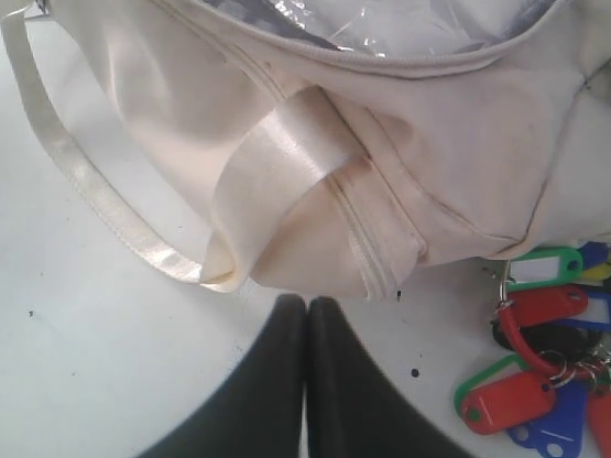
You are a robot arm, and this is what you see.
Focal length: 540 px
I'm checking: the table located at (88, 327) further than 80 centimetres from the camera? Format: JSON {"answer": false}
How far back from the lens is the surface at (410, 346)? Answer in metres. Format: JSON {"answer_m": 0.312}
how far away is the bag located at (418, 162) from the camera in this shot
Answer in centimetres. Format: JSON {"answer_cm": 19.9}
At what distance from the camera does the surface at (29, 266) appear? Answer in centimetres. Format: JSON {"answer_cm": 33.9}
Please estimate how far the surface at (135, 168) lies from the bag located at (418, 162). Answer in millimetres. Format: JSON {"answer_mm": 216}
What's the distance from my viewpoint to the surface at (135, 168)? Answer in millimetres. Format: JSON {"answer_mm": 351}
